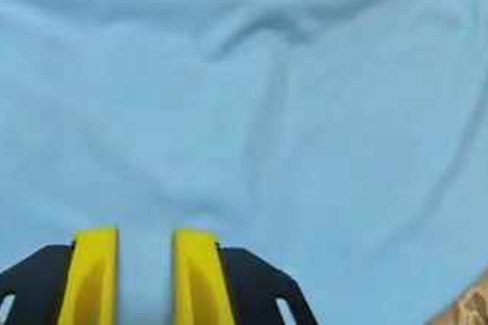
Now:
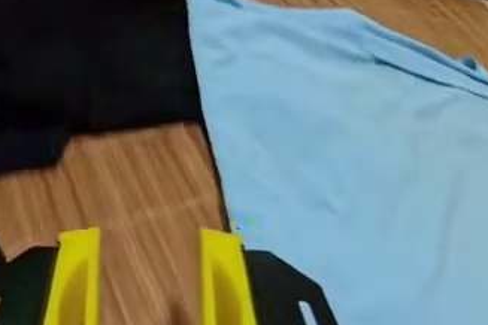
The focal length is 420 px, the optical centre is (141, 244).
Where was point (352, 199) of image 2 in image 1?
[134, 48]
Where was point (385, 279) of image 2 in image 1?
[194, 139]
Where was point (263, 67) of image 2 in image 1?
out of view
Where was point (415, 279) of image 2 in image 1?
[244, 126]
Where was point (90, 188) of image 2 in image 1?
out of view
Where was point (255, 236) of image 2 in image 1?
out of view
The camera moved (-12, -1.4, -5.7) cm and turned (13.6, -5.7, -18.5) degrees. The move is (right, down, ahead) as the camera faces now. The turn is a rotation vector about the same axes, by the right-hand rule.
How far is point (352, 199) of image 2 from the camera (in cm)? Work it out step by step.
Match in image 1: (134, 48)
Lens distortion: too large to triangulate
Depth by eye ≈ 30.6 cm
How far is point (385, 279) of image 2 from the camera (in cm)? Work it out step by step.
Match in image 1: (194, 139)
Lens distortion: too large to triangulate
Depth by eye ≈ 27.3 cm
